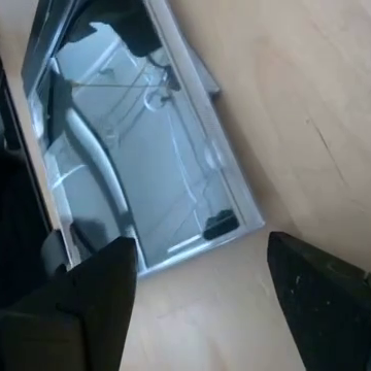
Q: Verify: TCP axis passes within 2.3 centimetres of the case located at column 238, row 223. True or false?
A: true
